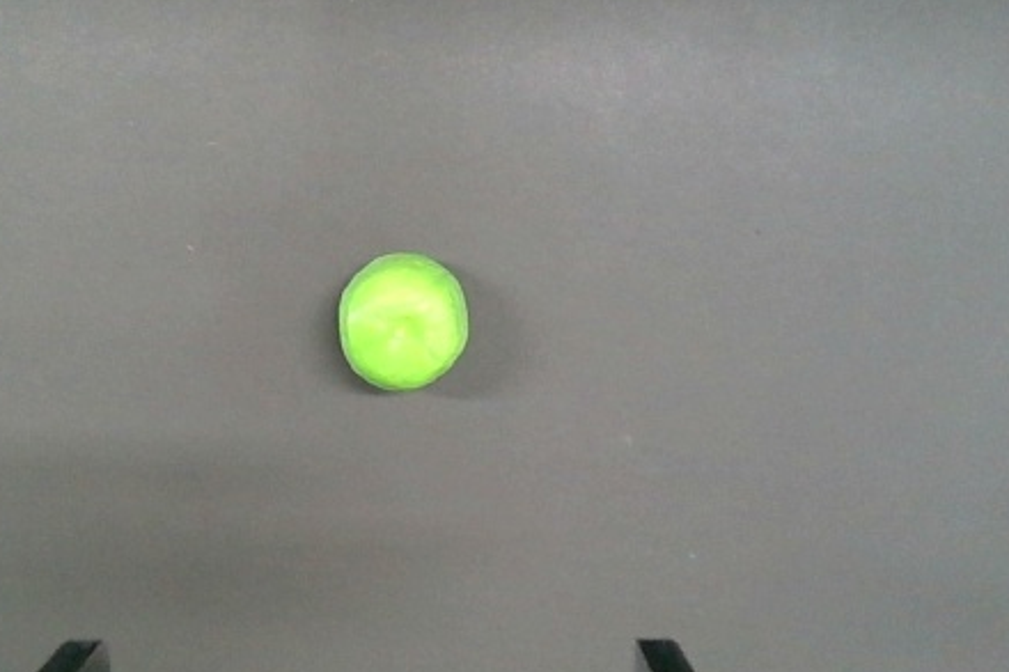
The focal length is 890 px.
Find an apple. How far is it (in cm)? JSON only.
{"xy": [407, 319], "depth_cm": 46.5}
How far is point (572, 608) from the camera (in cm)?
56.3
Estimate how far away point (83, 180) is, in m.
0.531
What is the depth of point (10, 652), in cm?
57.8
